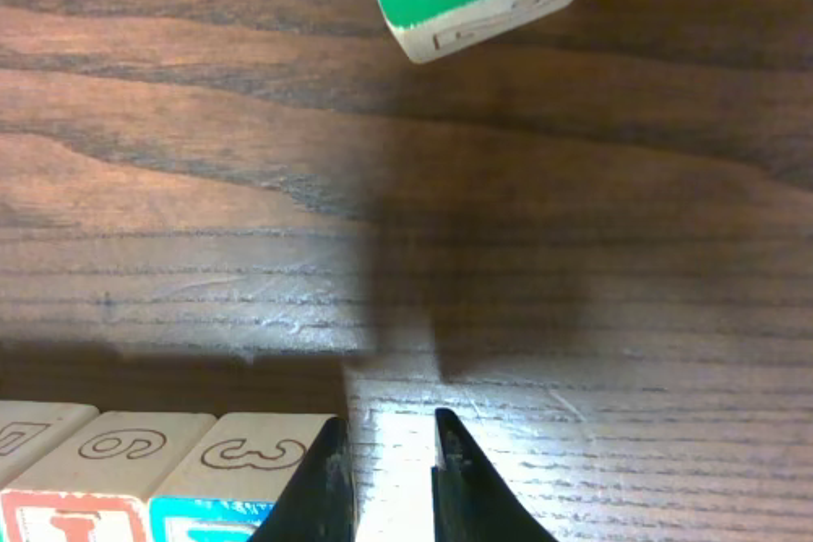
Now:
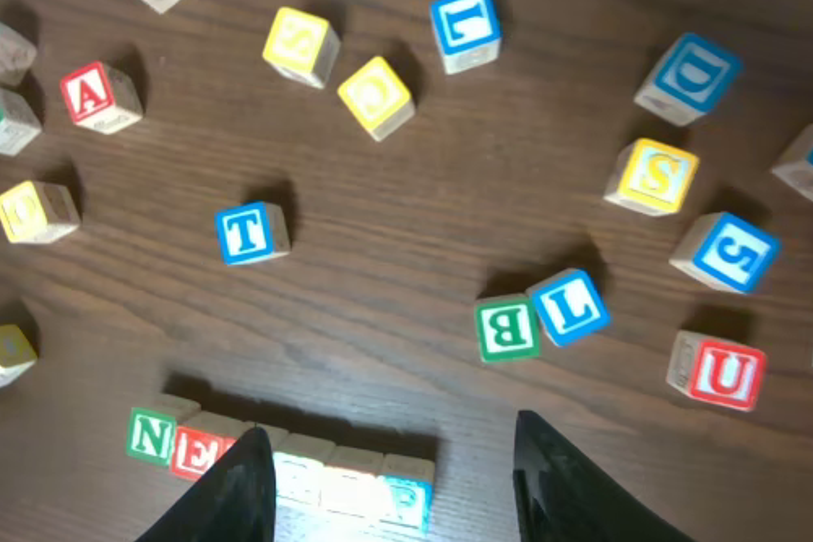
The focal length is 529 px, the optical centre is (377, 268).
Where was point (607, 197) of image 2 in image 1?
out of view
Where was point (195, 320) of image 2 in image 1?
out of view
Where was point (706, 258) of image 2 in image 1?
out of view
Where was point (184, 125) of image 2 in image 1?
out of view
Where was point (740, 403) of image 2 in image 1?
out of view
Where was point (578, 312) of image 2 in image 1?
out of view
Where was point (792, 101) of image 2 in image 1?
out of view
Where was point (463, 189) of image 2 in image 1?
out of view
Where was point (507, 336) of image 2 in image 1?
out of view
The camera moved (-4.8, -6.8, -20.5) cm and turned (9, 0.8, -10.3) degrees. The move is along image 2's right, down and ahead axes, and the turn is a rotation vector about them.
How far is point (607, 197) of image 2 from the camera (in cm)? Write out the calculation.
In image 1: out of view, so can't triangulate
Depth ≈ 28.5 cm
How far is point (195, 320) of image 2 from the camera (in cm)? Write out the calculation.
In image 1: out of view, so can't triangulate
Depth ≈ 33.4 cm
